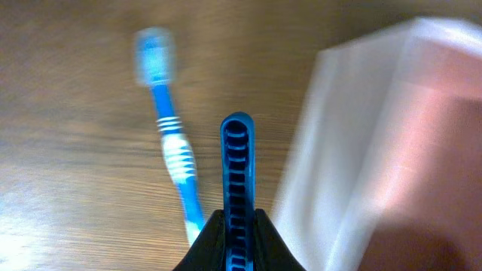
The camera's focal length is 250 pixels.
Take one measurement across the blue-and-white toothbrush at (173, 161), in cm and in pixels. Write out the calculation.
Real span ≈ 17.0 cm
Edges: (149, 28), (189, 242)
Apparent span = √((189 - 149)² + (242 - 28)²) = 218 px
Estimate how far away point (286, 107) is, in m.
0.197
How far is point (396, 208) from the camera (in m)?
0.230
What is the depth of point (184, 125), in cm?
18.7
